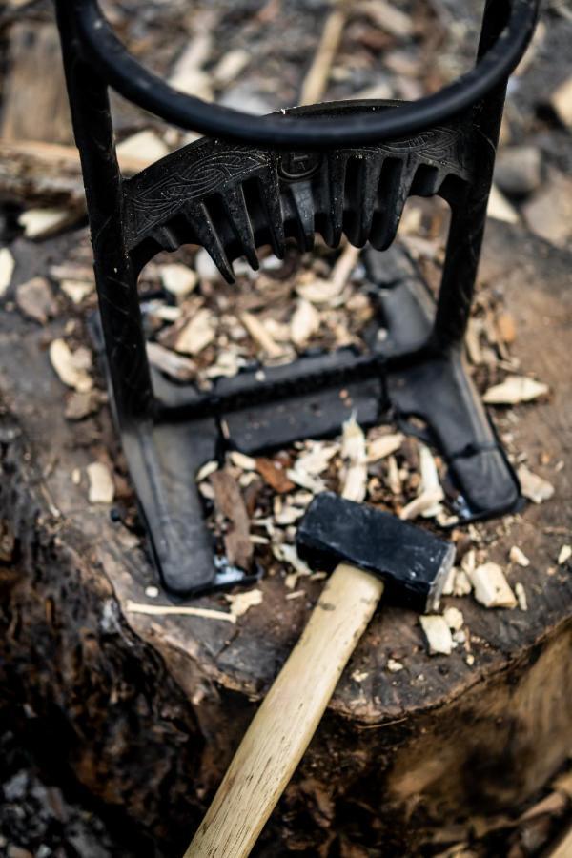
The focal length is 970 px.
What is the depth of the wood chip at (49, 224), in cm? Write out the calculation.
Edges: (24, 237), (79, 215)
Actual span ≈ 15.9 cm
Apparent span = √((79 − 24)² + (237 − 215)²) = 59 px
Distance = focal length × actual span / apparent span = 970 × 15.9 / 59 = 261.4 cm
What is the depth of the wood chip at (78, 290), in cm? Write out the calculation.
Edges: (60, 286), (93, 286)
Actual span ≈ 8.0 cm
Apparent span = 93 − 60 = 33 px
Distance = focal length × actual span / apparent span = 970 × 8.0 / 33 = 235.2 cm
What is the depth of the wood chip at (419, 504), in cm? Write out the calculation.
Edges: (400, 517), (443, 493)
Actual span ≈ 10.3 cm
Apparent span = √((443 − 400)² + (517 − 493)²) = 49 px
Distance = focal length × actual span / apparent span = 970 × 10.3 / 49 = 203.9 cm
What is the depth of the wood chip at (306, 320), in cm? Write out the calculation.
Edges: (312, 304), (296, 345)
Actual span ≈ 10.7 cm
Apparent span = √((312 − 296)² + (345 − 304)²) = 44 px
Distance = focal length × actual span / apparent span = 970 × 10.7 / 44 = 235.9 cm
